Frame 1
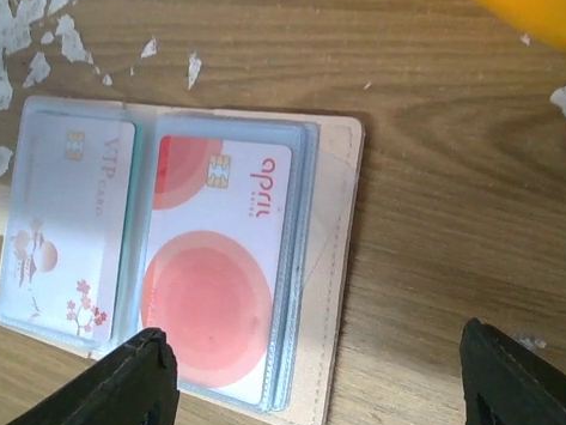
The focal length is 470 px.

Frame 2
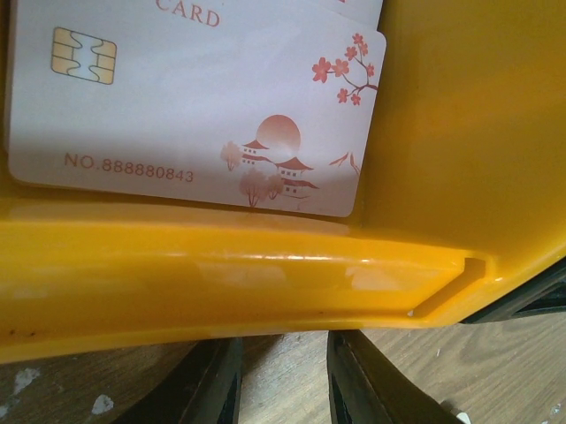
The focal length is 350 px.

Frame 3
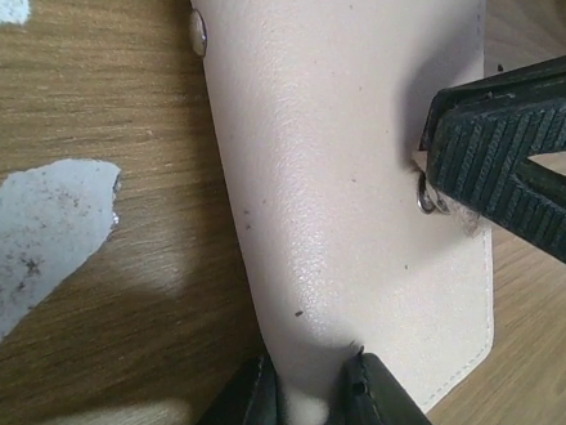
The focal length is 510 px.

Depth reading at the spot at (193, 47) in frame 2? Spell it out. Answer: Seventy-nine millimetres
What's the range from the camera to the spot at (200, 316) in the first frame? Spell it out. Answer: One hundred sixty-six millimetres
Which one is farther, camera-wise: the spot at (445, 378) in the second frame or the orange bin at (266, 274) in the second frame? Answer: The spot at (445, 378) in the second frame
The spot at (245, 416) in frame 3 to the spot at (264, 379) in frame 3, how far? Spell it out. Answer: Fifteen millimetres
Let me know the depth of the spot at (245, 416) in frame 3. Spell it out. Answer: Seventy millimetres
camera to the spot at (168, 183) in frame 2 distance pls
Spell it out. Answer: Eighty-two millimetres
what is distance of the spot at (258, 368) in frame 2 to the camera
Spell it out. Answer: One hundred two millimetres
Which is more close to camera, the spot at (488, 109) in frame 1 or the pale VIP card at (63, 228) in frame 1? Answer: The spot at (488, 109) in frame 1
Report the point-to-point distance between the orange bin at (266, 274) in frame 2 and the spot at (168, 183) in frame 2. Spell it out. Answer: Thirty-eight millimetres
